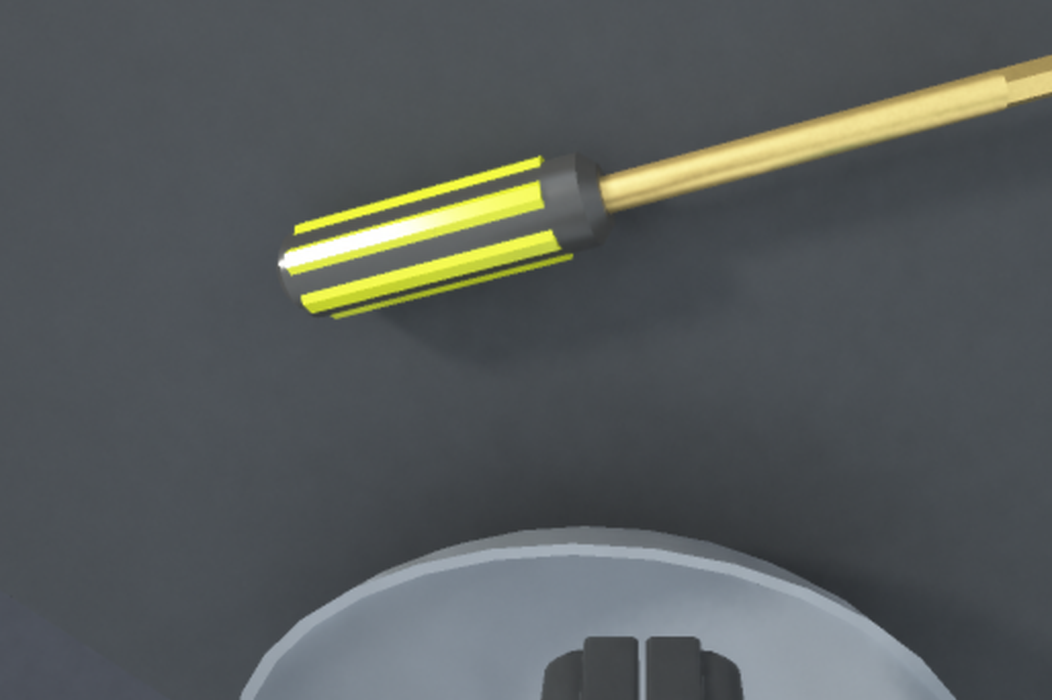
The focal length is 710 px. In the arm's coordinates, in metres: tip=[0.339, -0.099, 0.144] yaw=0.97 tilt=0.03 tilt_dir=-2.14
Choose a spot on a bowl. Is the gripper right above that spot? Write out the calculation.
Bowl: pixel (492, 631)
Spot straight below the gripper: (650, 399)
Error right in the picture ≈ -0.046 m
Error up in the picture ≈ -0.079 m
Picture right, in the arm's axes = (cos(yaw), sin(yaw)) = (cos(0.97), sin(0.97)) = (0.565, 0.825)
Picture up, in the arm's axes = (-sin(yaw), cos(yaw)) = (-0.825, 0.565)
Move = error right × picture right + error up × picture up = -0.046 × (0.565, 0.825) + (-0.079) × (-0.825, 0.565) = (0.039, -0.083) m
Goal = tip + move = (0.339, -0.099) + (0.039, -0.083) = (0.378, -0.182) m
Length of the move = √(0.039² + (-0.083)²) = 0.092 m
Lined up (within 0.02 m)? 0.092 ≥ 0.02, so no
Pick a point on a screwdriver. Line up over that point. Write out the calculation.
Screwdriver: pixel (584, 201)
Spot straight below the gripper: (650, 399)
Error right in the picture ≈ -0.012 m
Error up in the picture ≈ 0.057 m
Picture right, in the arm's axes = (cos(yaw), sin(yaw)) = (cos(0.97), sin(0.97)) = (0.565, 0.825)
Picture up, in the arm's axes = (-sin(yaw), cos(yaw)) = (-0.825, 0.565)
Move = error right × picture right + error up × picture up = -0.012 × (0.565, 0.825) + 0.057 × (-0.825, 0.565) = (-0.054, 0.022) m
Goal = tip + move = (0.339, -0.099) + (-0.054, 0.022) = (0.285, -0.077) m
Length of the move = √((-0.054)² + 0.022²) = 0.058 m
Lined up before the move (within 0.02 m)? 0.058 ≥ 0.02, so no
